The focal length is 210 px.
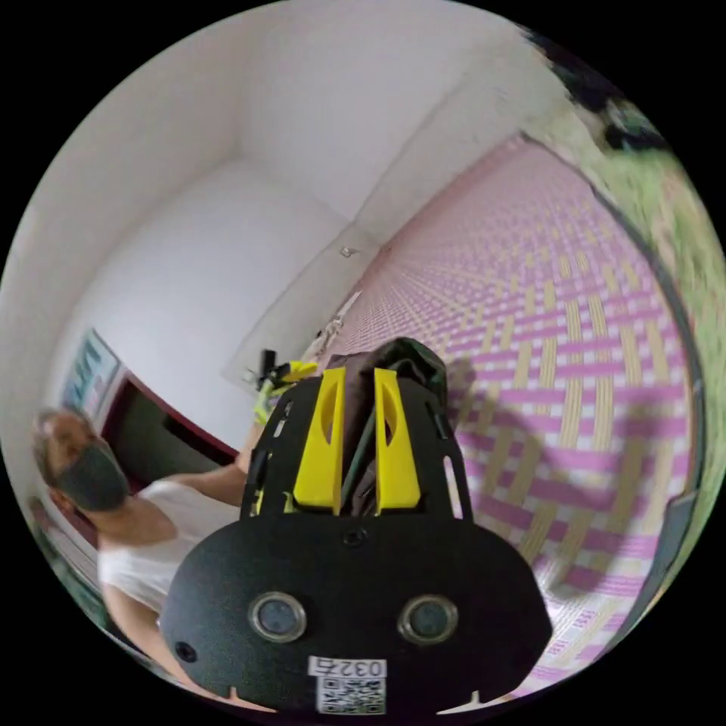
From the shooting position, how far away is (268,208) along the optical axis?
5.169ft

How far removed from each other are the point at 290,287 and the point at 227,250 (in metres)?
0.683

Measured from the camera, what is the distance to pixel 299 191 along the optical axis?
169.6cm

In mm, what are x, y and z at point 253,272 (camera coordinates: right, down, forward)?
(-908, -835, 1551)

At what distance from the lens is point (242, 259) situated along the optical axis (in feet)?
4.940

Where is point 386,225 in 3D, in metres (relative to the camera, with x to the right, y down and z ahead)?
(0.246, -1.443, 1.814)

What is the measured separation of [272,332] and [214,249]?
0.946 meters

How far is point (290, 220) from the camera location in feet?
5.488

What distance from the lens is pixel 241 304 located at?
4.970 feet

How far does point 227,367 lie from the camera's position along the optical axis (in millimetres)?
1466

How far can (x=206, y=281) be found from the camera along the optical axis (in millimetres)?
1385

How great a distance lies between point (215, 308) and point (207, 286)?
21.4 cm

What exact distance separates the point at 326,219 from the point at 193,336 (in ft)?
5.436

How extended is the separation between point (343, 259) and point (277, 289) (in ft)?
2.313

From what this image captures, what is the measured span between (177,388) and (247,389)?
0.595 m

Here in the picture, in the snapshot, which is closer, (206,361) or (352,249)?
(206,361)

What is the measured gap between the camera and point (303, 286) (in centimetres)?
173.2

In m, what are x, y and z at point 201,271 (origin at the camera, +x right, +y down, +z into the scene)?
(-1.332, -0.836, 1.359)

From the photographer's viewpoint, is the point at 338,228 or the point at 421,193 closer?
the point at 421,193

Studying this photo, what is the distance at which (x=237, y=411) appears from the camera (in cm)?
149.2
